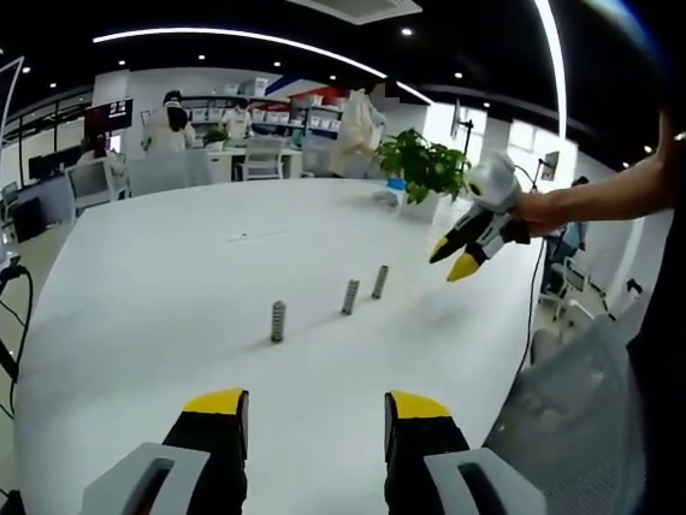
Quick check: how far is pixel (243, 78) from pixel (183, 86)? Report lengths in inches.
52.3 in

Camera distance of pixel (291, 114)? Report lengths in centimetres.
382.2 cm

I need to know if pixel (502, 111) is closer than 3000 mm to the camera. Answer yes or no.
no

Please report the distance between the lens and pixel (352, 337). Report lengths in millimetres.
328 mm

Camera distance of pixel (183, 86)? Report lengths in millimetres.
3578 mm

